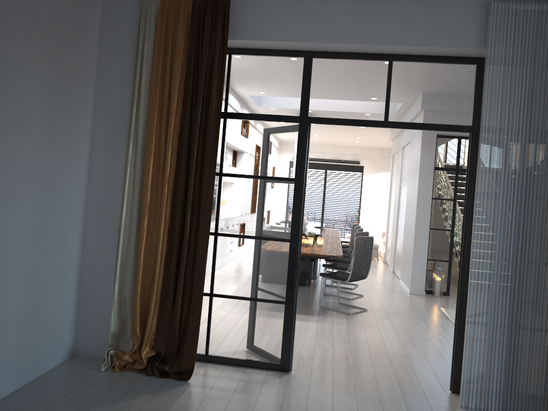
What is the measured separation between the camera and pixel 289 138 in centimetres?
400

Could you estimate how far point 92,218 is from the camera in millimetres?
3984

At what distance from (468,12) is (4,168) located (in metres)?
3.46

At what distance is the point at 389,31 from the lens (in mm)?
3694

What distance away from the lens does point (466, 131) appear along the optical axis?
381cm

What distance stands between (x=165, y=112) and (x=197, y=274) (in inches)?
52.1

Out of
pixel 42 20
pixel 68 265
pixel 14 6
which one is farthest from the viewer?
pixel 68 265

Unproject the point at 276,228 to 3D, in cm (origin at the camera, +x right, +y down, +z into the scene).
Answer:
(2, 30, 401)

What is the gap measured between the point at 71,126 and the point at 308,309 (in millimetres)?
3859

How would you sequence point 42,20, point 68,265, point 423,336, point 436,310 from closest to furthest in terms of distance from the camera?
point 42,20 < point 68,265 < point 423,336 < point 436,310

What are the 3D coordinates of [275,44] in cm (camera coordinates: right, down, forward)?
(1, -122, 388)

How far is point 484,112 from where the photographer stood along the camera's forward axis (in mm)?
3557

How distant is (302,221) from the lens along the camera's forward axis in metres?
3.97

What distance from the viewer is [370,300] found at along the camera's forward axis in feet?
23.4

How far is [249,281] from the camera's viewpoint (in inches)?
159

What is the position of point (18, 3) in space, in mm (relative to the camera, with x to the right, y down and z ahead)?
(-1612, -1198, 2999)

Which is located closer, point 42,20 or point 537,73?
point 42,20

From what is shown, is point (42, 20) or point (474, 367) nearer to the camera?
point (42, 20)

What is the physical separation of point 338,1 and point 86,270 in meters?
3.01

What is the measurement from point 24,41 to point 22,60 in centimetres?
13

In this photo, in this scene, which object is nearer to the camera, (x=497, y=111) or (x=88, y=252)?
(x=497, y=111)

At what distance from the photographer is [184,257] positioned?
12.2 feet

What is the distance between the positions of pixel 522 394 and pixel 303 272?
14.6 feet
